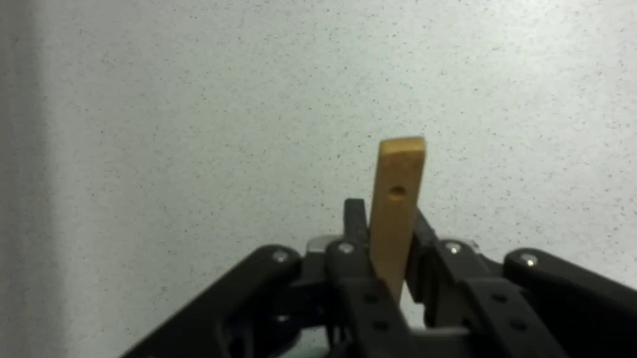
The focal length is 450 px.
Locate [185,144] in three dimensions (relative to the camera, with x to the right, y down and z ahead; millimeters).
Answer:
(-114, -30, 380)

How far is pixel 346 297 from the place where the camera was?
100 millimetres

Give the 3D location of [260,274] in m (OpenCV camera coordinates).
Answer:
(-0.015, 0.024, 0.112)

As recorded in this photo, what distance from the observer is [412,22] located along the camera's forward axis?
34.9 cm

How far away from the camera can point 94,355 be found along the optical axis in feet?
1.251

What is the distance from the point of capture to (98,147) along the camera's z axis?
0.397m

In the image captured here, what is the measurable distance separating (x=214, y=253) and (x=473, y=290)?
0.961 feet

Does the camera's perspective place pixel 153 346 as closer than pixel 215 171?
Yes

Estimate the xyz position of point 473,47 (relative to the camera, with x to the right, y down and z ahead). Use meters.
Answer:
(0.114, -0.097, 0.339)

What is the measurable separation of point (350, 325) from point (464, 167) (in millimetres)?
265

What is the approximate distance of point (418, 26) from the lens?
0.348 meters

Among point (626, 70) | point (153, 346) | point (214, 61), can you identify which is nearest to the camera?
point (153, 346)

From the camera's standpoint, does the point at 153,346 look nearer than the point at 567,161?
Yes

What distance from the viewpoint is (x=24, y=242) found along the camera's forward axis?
40.2cm

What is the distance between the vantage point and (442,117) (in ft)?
1.114

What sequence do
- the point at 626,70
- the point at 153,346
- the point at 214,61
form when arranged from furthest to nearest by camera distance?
the point at 214,61, the point at 626,70, the point at 153,346

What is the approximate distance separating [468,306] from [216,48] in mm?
337

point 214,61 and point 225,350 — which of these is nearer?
point 225,350

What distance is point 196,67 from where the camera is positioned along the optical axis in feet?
1.257

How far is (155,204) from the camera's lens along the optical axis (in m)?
0.381

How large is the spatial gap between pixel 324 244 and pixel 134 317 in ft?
0.994

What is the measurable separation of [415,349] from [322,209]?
270 millimetres

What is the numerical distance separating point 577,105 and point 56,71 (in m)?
0.439
